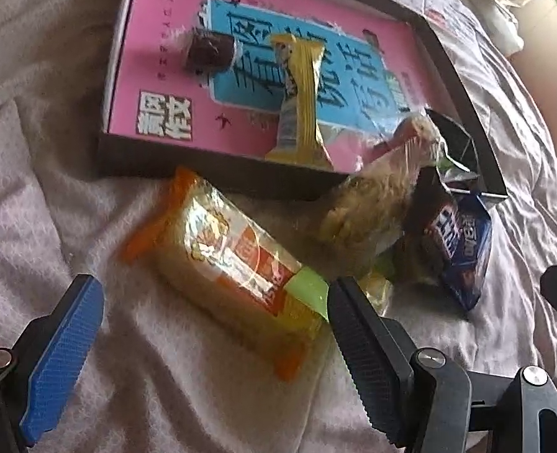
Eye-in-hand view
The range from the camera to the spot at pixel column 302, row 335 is 16.9 centimetres.
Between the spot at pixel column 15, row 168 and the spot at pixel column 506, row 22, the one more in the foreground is the spot at pixel column 15, row 168.
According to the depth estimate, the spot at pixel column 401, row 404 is 7.2 centimetres from the camera.
